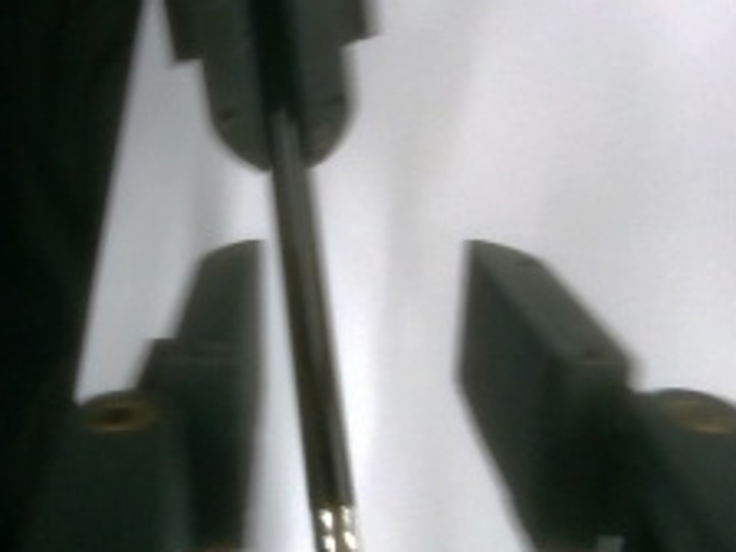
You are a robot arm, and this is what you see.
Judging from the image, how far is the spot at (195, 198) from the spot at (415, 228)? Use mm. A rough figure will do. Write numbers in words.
Fifty-six millimetres

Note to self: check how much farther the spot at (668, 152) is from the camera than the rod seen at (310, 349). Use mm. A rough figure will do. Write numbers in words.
Seventy-nine millimetres

